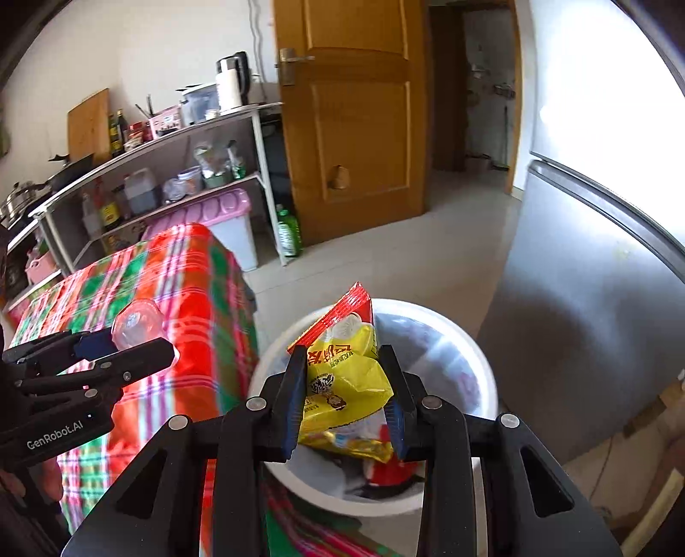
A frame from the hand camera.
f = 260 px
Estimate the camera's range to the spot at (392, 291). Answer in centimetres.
Estimated at 106.7 centimetres.

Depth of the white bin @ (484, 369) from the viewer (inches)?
About 9.1 inches.

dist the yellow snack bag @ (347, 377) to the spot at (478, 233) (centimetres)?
I get 158.9 centimetres.

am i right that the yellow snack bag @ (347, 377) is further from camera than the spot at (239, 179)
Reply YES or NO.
NO

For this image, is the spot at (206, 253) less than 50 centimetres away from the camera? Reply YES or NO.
YES

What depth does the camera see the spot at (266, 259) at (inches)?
Estimated at 50.8 inches.

